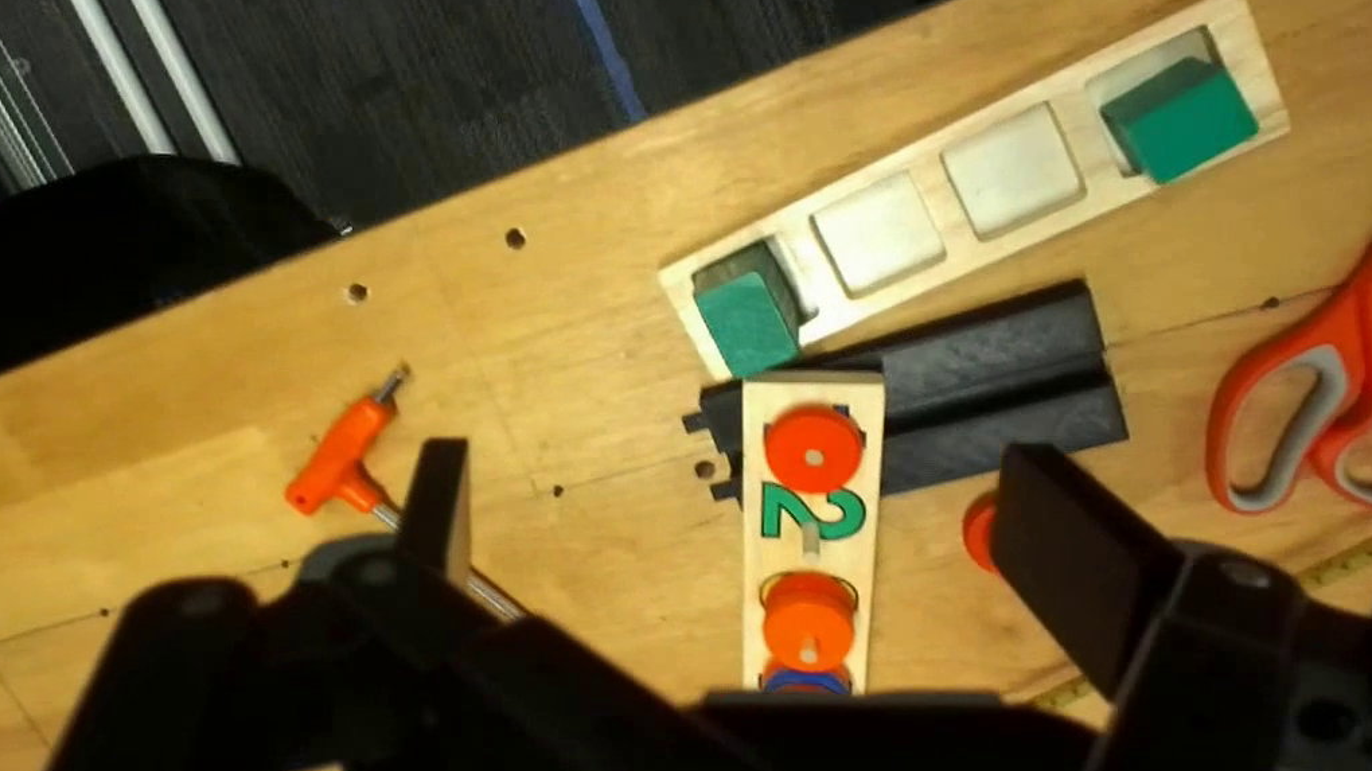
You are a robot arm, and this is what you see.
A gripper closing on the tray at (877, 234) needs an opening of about 5 cm.
